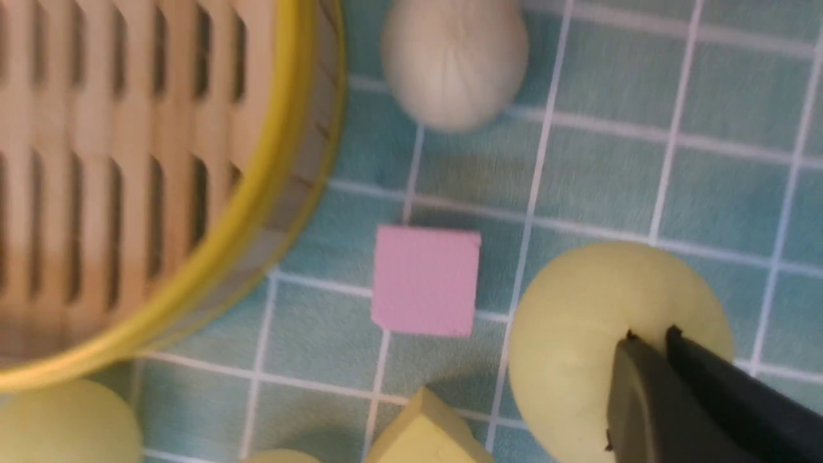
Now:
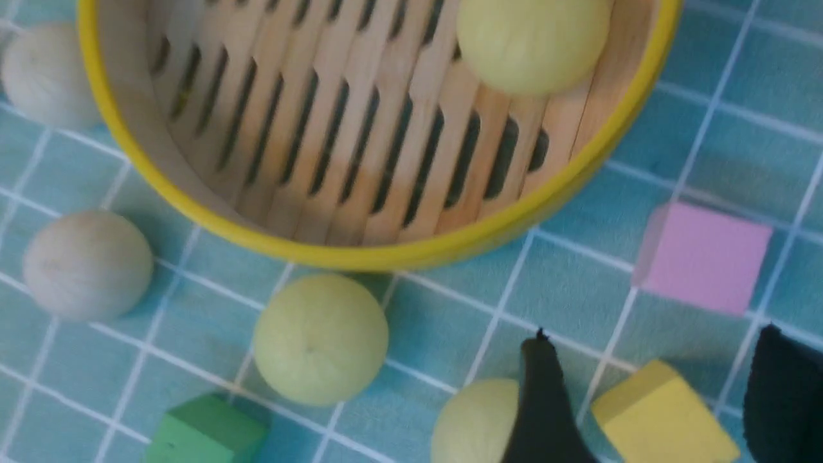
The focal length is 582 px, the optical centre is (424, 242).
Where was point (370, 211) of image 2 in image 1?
[67, 300]
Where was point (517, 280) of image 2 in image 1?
[266, 332]
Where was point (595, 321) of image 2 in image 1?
[354, 357]
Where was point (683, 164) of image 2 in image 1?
[410, 174]
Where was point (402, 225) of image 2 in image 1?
[107, 308]
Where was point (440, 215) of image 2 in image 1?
[144, 288]
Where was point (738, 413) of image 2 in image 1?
[513, 423]
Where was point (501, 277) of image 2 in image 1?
[249, 332]
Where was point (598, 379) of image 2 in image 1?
[374, 419]
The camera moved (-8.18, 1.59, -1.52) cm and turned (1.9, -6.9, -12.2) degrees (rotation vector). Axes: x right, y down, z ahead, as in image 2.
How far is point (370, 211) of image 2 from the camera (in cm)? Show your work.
Match in image 1: (67, 300)
Lens distortion: small
Corrected for the turn = (67, 300) rotated by (-1.9, 6.9, 12.2) degrees = (151, 250)
Disparity in x = 151 - 370 = -219 px
Pixels from centre = 151 - 424 = -273 px
Depth = (focal length * move right - pixels from centre * move ahead) / disparity = (582 * (-8.18) - (-273) * (-1.52)) / (-219) = (-4760.76 - 414.96) / (-219) = -5175.72 / (-219) = 23.6 cm
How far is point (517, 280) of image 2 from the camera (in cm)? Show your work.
Match in image 1: (266, 332)
Lens distortion: small
Corrected for the turn = (266, 332) rotated by (-1.9, 6.9, 12.2) degrees = (321, 322)
Disparity in x = 321 - 517 = -196 px
Pixels from centre = 321 - 424 = -103 px
Depth = (focal length * move right - pixels from centre * move ahead) / disparity = (582 * (-8.18) - (-103) * (-1.52)) / (-196) = (-4760.76 - 156.56) / (-196) = -4917.32 / (-196) = 25.1 cm
